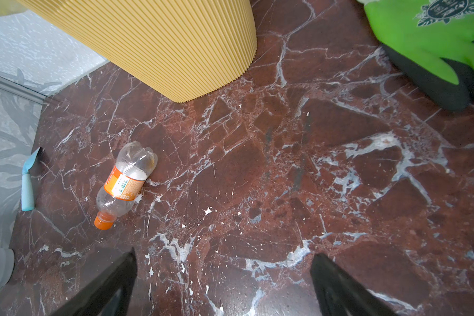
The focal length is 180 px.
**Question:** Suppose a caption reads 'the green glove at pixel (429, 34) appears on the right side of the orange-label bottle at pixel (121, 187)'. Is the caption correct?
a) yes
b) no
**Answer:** a

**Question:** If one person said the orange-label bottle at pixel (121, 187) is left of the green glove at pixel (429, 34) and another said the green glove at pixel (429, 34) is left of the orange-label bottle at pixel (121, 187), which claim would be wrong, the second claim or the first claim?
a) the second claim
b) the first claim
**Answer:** a

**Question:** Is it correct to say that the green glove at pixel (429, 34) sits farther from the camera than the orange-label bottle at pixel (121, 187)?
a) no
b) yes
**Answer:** a

